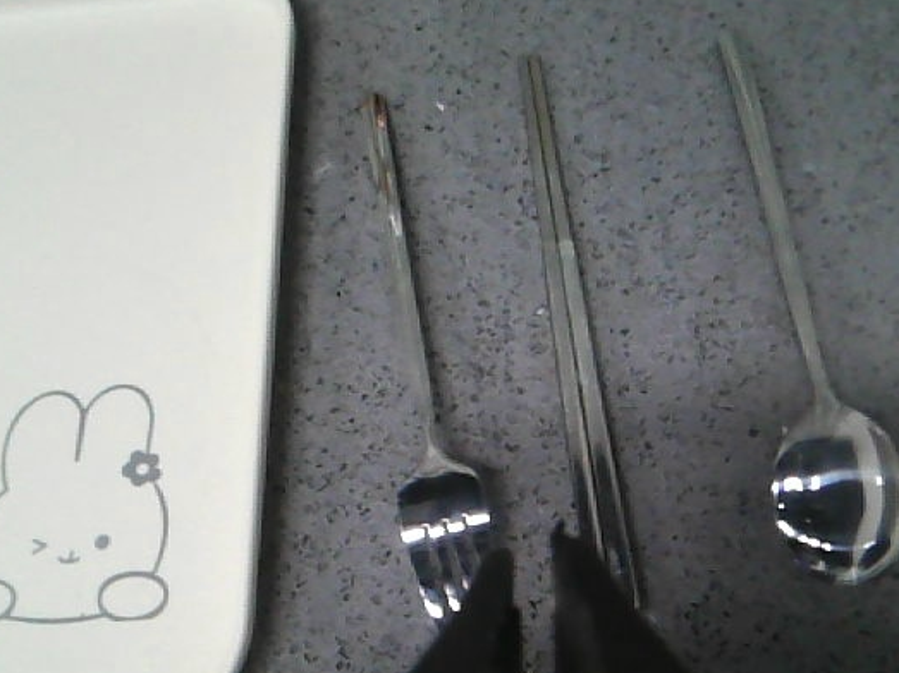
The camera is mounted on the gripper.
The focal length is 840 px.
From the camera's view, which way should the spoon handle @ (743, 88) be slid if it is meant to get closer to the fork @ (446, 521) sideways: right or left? left
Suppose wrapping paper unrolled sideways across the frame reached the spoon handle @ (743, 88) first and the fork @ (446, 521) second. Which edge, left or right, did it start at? right
